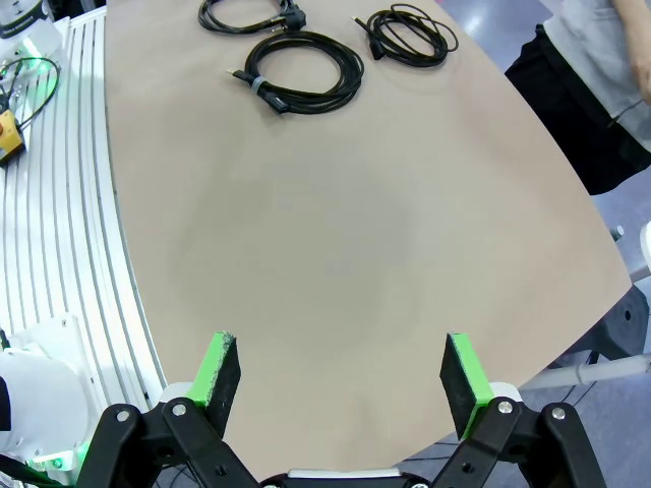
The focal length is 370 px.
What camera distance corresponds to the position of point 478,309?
0.368 m

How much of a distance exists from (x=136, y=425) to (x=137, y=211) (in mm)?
327

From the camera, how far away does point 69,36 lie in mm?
656

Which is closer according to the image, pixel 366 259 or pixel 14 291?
pixel 366 259

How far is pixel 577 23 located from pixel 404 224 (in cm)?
51.6

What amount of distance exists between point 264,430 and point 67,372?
311 millimetres

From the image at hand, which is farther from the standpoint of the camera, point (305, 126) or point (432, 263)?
point (305, 126)

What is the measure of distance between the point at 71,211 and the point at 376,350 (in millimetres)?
515

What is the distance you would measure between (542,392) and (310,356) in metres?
1.284

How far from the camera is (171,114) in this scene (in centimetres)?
40.9

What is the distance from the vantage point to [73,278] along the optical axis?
46.4 cm

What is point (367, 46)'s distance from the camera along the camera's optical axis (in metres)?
0.494

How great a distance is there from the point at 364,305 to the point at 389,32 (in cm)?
44.1

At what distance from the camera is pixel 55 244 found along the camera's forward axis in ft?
1.564

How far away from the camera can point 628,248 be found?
148.5cm

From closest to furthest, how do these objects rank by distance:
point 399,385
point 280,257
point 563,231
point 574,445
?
point 574,445, point 399,385, point 280,257, point 563,231

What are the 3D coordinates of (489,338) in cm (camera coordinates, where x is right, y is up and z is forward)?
(17.2, -9.1, 35.8)

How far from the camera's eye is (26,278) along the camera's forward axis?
0.451 m

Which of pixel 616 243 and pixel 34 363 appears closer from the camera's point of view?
pixel 34 363

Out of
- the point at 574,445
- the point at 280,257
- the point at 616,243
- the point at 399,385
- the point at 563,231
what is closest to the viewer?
the point at 574,445

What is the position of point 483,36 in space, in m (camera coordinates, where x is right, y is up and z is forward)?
(1.023, 1.412, 1.971)

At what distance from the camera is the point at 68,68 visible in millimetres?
612

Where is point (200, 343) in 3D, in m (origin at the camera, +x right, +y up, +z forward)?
(-0.117, -0.085, 0.323)
